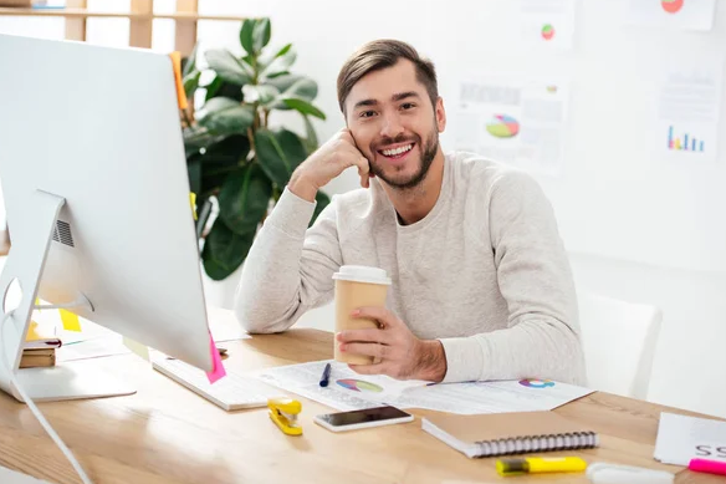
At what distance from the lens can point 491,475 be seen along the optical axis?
4.25 feet

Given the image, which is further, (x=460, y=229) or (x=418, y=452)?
(x=460, y=229)

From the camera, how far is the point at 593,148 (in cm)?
337

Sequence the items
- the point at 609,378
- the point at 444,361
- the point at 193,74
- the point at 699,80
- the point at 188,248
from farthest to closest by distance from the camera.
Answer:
the point at 193,74 > the point at 699,80 > the point at 609,378 > the point at 444,361 > the point at 188,248

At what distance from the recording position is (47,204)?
152 cm

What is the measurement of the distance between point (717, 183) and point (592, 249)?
1.55 feet

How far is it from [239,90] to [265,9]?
47cm

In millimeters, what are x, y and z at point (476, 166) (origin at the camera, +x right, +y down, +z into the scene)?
(243, -162, 2215)

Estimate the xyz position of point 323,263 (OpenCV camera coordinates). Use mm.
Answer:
(-86, 46, 2264)

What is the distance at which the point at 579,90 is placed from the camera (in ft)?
11.1

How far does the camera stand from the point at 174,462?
1.33 meters

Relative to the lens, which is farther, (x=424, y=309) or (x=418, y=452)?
(x=424, y=309)

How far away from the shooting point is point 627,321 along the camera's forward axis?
82.3 inches

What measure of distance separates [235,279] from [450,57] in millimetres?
1390

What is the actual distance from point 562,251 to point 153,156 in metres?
0.98

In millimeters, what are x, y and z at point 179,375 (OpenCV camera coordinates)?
(-300, 218, 1695)

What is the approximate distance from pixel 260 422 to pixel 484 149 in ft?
7.51

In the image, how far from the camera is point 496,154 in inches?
142

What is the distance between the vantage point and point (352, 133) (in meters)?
2.24

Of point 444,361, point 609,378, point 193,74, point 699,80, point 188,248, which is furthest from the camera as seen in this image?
point 193,74

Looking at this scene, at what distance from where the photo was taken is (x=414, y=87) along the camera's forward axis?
2205mm

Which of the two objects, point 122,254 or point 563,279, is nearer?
point 122,254

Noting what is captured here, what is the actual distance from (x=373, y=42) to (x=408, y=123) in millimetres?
193
